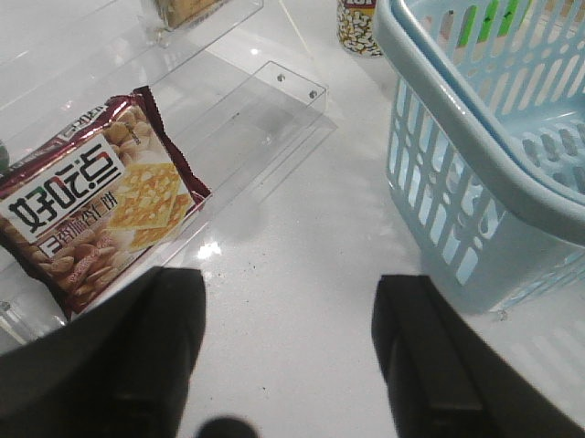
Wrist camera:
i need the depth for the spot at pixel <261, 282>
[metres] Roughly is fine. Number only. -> 0.38
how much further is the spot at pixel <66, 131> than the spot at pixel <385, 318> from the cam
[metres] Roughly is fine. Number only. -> 0.21
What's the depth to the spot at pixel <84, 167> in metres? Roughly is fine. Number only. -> 0.31
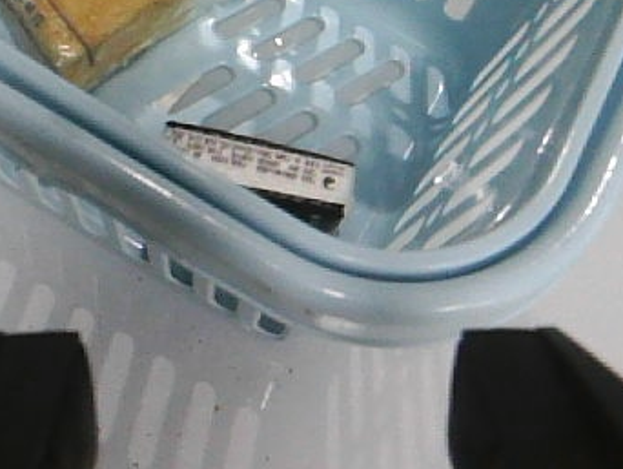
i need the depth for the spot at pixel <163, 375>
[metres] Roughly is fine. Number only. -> 0.36
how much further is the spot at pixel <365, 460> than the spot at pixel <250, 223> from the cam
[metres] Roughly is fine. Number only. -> 0.18
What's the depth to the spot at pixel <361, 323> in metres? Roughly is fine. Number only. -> 0.19
